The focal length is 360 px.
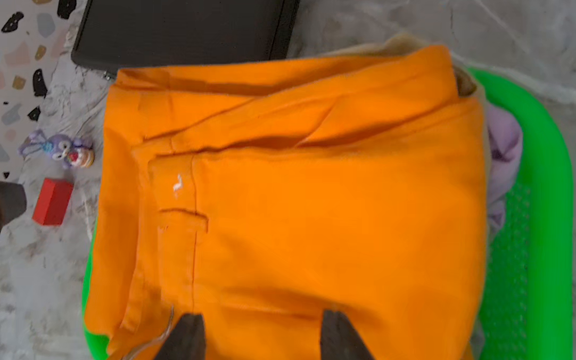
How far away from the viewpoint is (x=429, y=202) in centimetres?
20.3

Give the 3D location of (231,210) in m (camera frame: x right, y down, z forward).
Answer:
(-0.042, 0.019, 0.267)

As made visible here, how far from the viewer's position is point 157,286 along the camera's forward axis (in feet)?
0.986

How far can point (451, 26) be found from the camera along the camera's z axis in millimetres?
339

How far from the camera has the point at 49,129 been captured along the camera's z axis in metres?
0.548

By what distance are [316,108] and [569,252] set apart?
0.529 ft

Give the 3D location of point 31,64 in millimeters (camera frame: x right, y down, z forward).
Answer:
(-453, -188, 582)

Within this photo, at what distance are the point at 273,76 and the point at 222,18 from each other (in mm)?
141

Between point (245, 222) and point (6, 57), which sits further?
point (6, 57)

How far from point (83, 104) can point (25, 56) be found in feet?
0.565

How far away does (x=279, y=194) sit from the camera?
0.812ft

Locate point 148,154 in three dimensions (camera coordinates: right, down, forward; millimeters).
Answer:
(-119, -21, 297)

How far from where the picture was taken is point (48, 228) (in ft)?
1.718

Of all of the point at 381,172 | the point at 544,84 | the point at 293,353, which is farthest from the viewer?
the point at 544,84

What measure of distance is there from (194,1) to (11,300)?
0.499m

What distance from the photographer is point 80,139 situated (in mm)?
486

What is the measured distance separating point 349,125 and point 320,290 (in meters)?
0.100

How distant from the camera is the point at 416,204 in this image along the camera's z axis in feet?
0.670

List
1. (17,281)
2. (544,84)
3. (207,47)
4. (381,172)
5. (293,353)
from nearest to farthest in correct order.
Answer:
(381,172) → (293,353) → (544,84) → (207,47) → (17,281)

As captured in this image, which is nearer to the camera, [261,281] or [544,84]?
[261,281]

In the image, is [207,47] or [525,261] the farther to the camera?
[207,47]

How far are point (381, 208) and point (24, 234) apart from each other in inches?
22.58

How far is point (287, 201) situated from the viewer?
246 mm
